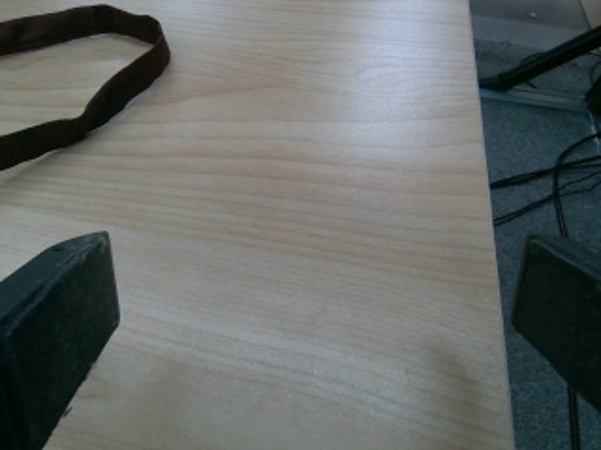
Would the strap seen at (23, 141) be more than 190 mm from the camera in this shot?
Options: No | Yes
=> No
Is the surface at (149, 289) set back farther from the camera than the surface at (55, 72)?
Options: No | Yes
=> No
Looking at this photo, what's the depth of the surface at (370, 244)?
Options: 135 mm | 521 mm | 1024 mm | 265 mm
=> 135 mm
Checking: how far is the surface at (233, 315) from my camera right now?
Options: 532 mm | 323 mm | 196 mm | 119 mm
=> 119 mm
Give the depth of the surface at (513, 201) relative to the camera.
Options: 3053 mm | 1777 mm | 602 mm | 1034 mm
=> 1034 mm
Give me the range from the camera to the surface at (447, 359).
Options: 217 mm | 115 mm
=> 115 mm
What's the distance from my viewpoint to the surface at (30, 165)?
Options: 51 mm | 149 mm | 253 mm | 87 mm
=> 149 mm
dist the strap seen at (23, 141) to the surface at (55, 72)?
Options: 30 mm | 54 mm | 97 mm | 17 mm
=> 54 mm
